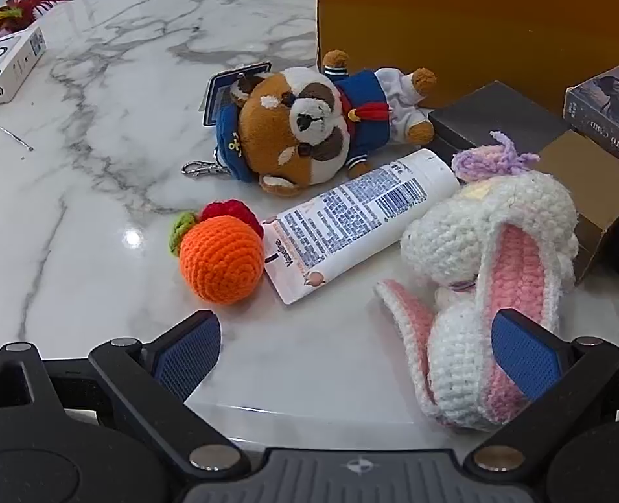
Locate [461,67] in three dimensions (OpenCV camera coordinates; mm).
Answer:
(100, -121, 293)

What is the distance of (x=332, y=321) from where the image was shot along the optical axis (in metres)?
0.235

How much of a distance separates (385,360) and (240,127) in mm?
150

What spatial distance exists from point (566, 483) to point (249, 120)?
243 mm

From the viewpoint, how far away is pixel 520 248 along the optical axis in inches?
6.96

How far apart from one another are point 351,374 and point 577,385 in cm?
14.6

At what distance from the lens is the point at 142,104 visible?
14.23 inches

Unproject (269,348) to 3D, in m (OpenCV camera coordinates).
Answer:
(-0.020, 0.047, 0.229)

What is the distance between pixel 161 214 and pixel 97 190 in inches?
2.34

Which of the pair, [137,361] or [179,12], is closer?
[137,361]

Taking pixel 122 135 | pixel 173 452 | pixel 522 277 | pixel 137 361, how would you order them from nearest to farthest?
pixel 173 452 → pixel 137 361 → pixel 522 277 → pixel 122 135

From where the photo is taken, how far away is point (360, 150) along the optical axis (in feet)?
0.948

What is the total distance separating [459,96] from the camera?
12.23 inches

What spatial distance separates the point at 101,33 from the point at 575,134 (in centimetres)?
47.2

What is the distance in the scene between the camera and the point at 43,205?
0.306 meters

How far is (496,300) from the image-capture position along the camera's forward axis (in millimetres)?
174

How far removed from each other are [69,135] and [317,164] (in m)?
0.220

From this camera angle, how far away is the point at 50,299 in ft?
0.836

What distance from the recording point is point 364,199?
25.3 cm

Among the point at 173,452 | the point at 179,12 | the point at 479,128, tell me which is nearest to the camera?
the point at 173,452

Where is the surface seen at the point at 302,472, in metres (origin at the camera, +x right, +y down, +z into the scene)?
(-0.001, 0.030, 0.061)

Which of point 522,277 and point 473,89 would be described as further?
point 473,89

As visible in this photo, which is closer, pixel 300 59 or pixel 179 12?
pixel 300 59
